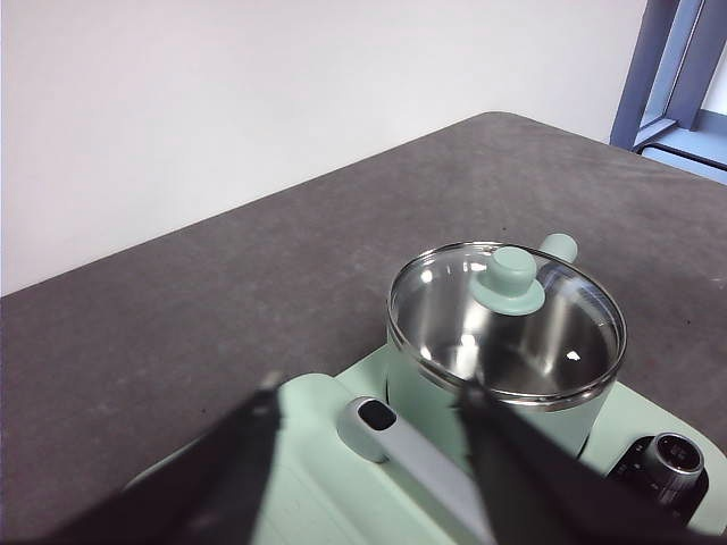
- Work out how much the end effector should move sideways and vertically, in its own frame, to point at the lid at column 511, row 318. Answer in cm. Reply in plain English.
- The sideways and vertical offset from the gripper's axis to the lid at column 511, row 318 is 9.6 centimetres to the right and 8.2 centimetres down.
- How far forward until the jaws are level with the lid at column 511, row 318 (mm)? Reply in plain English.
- Projected onto the approach axis, the distance from the fingertips to the lid at column 511, row 318 comes to 207 millimetres.
